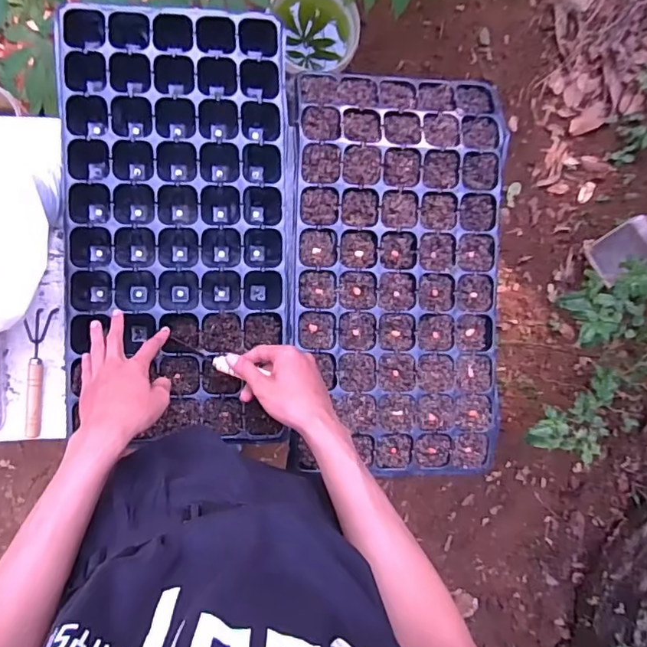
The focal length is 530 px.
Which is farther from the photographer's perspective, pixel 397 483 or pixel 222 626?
pixel 397 483

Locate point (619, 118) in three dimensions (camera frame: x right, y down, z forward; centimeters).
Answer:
(81.3, -56.5, 160.8)

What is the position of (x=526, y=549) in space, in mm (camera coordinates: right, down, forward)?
(673, 765, 1812)

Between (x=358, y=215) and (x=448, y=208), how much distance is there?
0.119 m

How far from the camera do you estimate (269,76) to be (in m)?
0.685

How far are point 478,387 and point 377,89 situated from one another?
41.0 centimetres

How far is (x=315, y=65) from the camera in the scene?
1.615 metres

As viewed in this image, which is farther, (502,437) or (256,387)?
(502,437)

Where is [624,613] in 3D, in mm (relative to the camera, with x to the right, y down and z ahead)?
(907, 889, 1661)

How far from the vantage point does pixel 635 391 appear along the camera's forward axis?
114.1cm

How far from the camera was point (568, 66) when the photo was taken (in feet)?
5.249

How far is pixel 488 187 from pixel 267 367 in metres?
0.378

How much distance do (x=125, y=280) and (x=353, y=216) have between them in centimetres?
30.3

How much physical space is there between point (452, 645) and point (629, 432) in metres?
1.649

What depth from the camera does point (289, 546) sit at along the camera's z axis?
1.317 feet

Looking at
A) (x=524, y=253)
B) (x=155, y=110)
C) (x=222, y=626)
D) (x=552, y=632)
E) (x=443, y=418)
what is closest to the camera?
(x=222, y=626)

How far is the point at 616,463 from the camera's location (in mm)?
1839

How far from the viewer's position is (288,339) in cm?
66.4

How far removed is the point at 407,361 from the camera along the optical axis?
69.3cm

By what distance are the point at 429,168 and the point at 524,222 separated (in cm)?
100.7

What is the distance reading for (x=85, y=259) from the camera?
64.7 centimetres

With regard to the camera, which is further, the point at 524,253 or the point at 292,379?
the point at 524,253

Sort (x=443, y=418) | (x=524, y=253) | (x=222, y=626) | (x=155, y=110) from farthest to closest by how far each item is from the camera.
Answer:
(x=524, y=253), (x=443, y=418), (x=155, y=110), (x=222, y=626)
